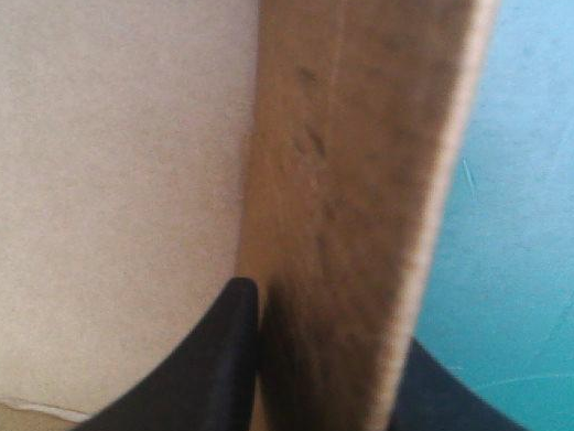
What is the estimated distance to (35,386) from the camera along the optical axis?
7.83 inches

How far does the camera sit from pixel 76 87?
163 mm

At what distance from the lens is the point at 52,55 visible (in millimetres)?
160

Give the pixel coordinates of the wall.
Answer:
[366,190]

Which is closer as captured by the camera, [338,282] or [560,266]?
[338,282]

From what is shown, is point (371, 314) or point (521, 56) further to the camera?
point (521, 56)

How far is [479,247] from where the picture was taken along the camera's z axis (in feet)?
0.566

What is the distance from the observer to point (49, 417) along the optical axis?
20.2 centimetres

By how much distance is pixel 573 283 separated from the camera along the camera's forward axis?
0.569 feet

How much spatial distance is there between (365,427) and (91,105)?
0.415 feet

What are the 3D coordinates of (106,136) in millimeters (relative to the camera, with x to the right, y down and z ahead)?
(-55, -24, 167)

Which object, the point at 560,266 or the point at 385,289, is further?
the point at 560,266

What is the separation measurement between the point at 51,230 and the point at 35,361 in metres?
0.049

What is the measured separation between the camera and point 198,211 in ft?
0.563

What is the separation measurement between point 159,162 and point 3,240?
60 millimetres

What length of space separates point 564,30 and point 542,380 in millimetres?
112

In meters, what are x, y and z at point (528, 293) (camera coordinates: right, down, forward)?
(0.077, 0.025, 0.176)

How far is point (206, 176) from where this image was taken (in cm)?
16.8
